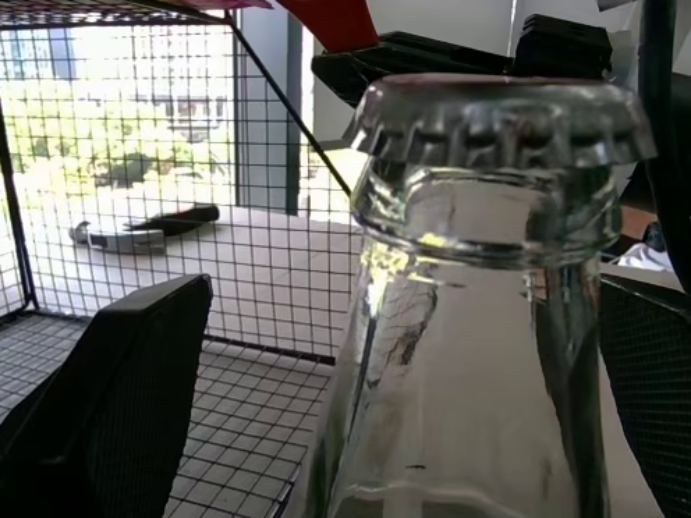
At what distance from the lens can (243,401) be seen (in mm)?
308

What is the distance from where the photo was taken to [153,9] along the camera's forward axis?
267 mm

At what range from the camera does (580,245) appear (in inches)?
2.97

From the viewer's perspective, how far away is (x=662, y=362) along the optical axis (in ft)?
0.253

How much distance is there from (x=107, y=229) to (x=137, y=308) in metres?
0.571

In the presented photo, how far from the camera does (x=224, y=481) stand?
0.812 ft

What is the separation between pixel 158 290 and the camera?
87mm

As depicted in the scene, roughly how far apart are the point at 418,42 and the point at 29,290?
383mm

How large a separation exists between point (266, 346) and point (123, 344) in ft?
0.994

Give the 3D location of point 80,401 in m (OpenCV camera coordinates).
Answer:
(-0.029, 0.016, 0.061)

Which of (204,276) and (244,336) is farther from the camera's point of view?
(244,336)

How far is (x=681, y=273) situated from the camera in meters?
0.119

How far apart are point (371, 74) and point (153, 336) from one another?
0.148 m

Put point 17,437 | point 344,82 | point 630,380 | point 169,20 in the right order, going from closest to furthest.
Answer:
point 17,437
point 630,380
point 344,82
point 169,20

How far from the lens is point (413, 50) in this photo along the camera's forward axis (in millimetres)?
189

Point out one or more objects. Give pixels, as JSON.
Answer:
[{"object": "red crown cap", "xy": [500, 117]}]

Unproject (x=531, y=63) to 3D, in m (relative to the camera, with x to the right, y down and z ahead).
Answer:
(0.061, -0.064, 0.176)

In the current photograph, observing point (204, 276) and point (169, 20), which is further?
point (169, 20)
